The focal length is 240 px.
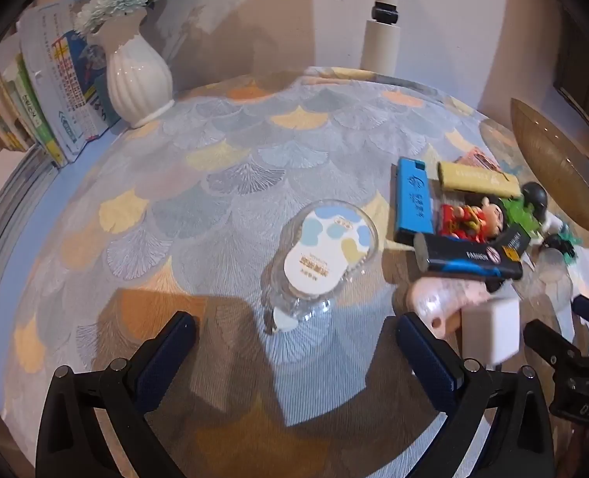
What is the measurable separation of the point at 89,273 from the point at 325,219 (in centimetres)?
16.1

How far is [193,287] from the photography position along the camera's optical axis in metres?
0.117

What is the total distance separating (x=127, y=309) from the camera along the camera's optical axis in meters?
0.108

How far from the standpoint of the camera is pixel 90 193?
164 mm

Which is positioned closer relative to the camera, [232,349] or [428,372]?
[428,372]

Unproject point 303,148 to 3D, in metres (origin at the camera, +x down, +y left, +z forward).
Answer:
(-0.075, -0.008, 0.188)

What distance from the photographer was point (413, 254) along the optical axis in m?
0.130

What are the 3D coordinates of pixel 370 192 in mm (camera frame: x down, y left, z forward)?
(-32, -52, 158)

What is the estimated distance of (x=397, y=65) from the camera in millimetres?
293

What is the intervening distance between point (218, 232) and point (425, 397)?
0.144 metres

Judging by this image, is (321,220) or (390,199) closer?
(321,220)

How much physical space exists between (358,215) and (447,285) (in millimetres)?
62

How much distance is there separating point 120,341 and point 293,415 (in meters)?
0.098

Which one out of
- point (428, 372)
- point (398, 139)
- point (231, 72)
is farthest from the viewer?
point (231, 72)

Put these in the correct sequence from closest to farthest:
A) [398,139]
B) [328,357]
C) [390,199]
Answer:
[328,357]
[390,199]
[398,139]

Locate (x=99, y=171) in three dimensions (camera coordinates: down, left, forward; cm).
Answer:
(-7.3, 20.6, 18.4)

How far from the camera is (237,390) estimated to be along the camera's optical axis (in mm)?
88

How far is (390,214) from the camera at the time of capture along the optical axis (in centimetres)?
14.7

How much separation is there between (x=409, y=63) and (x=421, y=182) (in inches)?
11.90

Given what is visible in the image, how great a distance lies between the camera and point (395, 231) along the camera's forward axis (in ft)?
0.445

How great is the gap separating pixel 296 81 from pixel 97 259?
0.291 m

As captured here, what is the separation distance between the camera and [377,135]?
196 mm

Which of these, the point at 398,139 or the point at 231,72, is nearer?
the point at 398,139
